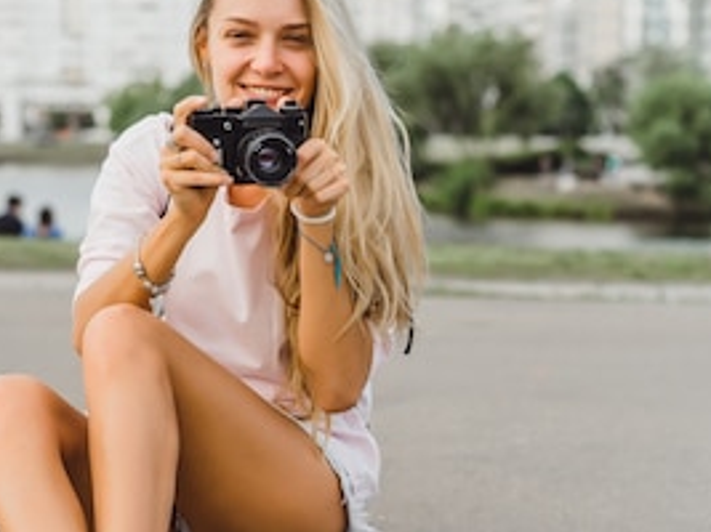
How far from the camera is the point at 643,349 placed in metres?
10.9

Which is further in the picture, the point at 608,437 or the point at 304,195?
the point at 608,437

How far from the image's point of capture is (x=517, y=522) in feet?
19.3

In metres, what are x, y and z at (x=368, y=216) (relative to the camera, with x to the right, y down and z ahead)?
(0.02, -0.09, 3.76)

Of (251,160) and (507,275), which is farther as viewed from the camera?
(507,275)

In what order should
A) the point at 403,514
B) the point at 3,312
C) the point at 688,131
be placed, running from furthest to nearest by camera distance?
the point at 688,131
the point at 3,312
the point at 403,514

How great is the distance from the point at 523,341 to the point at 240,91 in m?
7.63

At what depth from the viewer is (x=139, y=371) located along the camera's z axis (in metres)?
3.54

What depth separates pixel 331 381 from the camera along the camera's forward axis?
384 cm

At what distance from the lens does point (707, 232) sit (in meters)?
65.1

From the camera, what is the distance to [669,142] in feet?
244

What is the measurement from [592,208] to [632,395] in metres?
63.7

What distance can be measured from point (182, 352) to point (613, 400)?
5359 millimetres

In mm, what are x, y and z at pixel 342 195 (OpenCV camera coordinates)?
(-24, -126, 3685)

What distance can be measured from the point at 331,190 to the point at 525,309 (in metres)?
9.89

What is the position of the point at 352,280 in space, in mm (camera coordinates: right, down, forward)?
(-5, 27, 3774)

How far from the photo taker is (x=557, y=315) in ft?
42.7

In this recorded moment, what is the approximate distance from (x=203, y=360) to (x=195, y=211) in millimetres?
271

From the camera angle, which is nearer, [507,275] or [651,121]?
[507,275]

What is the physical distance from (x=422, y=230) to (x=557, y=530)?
2085 millimetres

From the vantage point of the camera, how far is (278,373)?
3.91 metres

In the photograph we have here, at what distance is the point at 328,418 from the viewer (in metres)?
3.91

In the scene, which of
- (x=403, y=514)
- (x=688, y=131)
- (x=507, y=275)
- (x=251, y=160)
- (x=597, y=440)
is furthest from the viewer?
(x=688, y=131)
